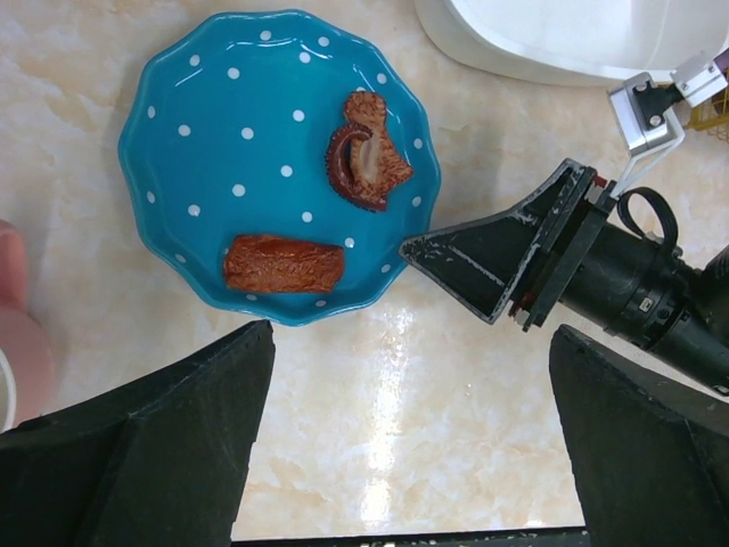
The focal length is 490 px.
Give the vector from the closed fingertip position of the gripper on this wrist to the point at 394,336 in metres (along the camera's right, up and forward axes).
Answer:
(0.010, -0.027, 0.212)

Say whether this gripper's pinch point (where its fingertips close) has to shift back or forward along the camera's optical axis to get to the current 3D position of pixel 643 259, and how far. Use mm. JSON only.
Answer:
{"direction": "forward", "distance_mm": 108}

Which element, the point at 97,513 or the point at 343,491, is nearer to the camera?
the point at 97,513

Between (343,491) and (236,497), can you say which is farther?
(343,491)

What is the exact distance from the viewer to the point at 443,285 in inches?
11.80

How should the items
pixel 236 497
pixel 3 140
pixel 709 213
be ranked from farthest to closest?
pixel 709 213, pixel 3 140, pixel 236 497

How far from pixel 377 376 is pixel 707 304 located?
0.214m

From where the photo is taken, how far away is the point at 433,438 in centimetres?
36.9

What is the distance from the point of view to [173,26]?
31.6 cm

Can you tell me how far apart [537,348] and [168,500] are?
1.175 feet

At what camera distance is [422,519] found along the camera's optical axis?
0.365m

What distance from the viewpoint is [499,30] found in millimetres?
386

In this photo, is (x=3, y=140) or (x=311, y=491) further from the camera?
(x=311, y=491)

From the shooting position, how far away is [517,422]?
39.2cm

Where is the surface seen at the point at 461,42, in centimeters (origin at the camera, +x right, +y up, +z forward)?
(6.6, 15.5, 32.6)

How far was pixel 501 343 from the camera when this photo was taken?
0.388m

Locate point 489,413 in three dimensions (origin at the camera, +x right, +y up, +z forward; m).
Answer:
(0.100, -0.111, 0.384)

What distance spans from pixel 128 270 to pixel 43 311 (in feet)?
0.160

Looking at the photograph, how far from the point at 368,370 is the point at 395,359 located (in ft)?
0.072

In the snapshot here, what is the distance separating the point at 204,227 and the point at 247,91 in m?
0.091

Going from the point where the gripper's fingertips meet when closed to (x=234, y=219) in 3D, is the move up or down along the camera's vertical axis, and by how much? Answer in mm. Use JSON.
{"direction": "up", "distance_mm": 53}

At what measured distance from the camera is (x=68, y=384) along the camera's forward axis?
0.298 m

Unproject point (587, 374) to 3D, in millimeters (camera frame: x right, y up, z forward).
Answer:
(53, -24, 113)

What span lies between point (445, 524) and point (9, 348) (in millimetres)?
308

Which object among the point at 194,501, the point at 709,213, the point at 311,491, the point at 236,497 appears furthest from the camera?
the point at 709,213

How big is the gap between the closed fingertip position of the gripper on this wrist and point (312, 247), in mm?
175

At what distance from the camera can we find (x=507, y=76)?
39.2 centimetres
